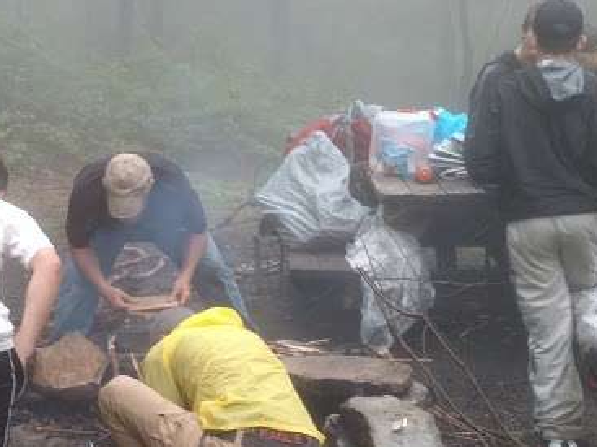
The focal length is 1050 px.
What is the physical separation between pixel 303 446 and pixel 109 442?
59.1 inches

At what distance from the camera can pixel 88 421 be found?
541 cm

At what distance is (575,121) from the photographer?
5420mm

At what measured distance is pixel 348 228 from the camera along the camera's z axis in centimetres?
753

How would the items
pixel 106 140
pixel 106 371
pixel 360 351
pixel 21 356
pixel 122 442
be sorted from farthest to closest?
pixel 106 140 > pixel 360 351 > pixel 106 371 > pixel 122 442 > pixel 21 356

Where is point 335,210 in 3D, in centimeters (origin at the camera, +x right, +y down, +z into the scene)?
(25, -9, 755)

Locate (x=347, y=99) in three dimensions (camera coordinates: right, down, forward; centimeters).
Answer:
(95, -251, 2220)

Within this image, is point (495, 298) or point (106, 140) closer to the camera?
point (495, 298)

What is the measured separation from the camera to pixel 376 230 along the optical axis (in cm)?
702

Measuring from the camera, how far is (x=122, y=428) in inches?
166

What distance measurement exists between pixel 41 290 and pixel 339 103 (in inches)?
718

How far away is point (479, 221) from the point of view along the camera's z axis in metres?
7.37

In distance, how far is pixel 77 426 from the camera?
17.5 feet

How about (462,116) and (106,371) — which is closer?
(106,371)

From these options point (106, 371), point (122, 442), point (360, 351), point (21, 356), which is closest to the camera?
point (21, 356)

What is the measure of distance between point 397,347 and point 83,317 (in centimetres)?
198

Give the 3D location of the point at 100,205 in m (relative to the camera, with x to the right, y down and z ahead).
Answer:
(-1.13, -0.10, 5.96)

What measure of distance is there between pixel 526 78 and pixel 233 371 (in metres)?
2.30

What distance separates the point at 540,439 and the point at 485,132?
5.27ft

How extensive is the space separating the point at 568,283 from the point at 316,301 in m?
2.45

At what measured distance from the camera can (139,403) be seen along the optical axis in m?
4.16

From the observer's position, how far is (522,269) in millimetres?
5408

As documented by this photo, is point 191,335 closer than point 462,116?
Yes
